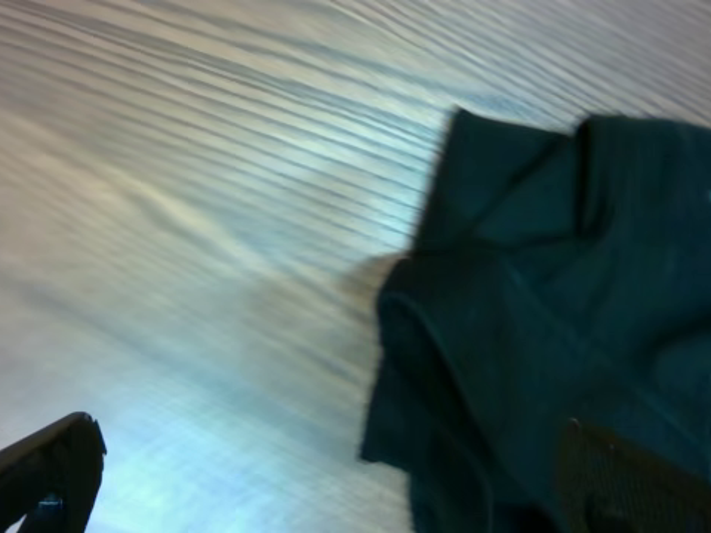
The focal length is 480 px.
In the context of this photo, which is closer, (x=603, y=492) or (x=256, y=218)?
(x=603, y=492)

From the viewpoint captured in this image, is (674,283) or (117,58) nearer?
(117,58)

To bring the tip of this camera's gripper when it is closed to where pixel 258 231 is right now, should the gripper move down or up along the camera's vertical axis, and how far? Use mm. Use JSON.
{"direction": "up", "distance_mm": 52}

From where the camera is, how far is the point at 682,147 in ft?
0.805

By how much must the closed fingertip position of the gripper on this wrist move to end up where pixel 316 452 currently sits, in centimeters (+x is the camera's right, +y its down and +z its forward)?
(-1.5, 6.3, 15.7)

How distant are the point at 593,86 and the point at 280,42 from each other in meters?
0.156

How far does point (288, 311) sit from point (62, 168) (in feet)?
0.447

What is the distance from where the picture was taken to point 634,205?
24.7 cm

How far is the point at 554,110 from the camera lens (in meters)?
0.243

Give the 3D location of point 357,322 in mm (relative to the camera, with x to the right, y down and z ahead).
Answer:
(1, 28, 247)

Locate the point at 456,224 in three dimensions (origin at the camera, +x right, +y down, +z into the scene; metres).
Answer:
(0.050, -0.021, 0.245)

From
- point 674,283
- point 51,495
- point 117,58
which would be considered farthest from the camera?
point 674,283

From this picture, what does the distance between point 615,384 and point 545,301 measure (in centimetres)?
5.6

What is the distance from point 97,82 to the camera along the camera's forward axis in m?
0.232

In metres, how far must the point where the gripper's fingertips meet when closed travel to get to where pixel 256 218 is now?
0.163

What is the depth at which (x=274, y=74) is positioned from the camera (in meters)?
0.235

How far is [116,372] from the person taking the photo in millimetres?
244

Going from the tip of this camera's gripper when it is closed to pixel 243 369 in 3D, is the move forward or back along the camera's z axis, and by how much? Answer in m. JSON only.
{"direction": "forward", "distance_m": 0.152}

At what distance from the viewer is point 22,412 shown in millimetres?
244

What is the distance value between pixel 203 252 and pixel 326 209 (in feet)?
0.218

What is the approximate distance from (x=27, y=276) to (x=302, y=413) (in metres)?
0.160

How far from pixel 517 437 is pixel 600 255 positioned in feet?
0.329

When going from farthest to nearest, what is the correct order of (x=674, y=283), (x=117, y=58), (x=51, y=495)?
(x=674, y=283), (x=117, y=58), (x=51, y=495)

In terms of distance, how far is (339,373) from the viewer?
249 mm

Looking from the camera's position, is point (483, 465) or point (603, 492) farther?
point (483, 465)

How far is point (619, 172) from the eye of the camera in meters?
0.246

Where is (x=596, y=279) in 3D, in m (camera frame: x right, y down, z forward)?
(0.121, 0.006, 0.249)
